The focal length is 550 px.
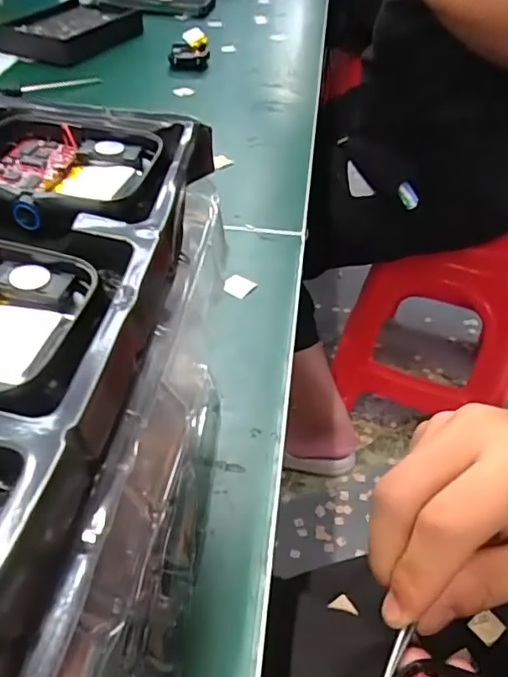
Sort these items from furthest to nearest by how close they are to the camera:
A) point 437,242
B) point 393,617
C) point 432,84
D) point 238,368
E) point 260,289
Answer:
point 437,242 → point 432,84 → point 260,289 → point 238,368 → point 393,617

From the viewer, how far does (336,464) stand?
1048mm

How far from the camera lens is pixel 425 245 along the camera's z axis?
892 millimetres

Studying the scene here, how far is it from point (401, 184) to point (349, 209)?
0.087m

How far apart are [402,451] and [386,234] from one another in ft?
1.570

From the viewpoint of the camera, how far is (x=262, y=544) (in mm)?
191

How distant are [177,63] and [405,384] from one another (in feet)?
2.401

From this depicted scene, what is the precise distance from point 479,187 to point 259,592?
2.525 ft

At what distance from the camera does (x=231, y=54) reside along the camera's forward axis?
59.2 centimetres

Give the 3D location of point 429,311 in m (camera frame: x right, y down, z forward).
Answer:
(0.440, -0.064, 1.410)

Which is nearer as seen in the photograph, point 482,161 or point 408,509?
point 408,509

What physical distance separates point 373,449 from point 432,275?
36.3cm

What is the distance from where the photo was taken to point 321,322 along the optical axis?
1.471 m

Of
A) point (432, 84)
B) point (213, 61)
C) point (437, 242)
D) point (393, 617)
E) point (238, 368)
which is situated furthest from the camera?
point (437, 242)

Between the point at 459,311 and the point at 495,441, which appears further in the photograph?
the point at 459,311

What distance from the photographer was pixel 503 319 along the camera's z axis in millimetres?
937

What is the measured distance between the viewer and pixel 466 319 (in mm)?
1401

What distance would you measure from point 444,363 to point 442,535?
1200 millimetres

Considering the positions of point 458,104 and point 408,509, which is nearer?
point 408,509

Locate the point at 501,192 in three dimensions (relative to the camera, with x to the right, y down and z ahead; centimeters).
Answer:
(35.5, -20.8, 82.4)

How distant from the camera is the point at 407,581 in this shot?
0.625 feet

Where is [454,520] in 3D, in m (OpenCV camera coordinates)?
(0.068, 0.062, 0.186)

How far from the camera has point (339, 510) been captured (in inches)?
39.16
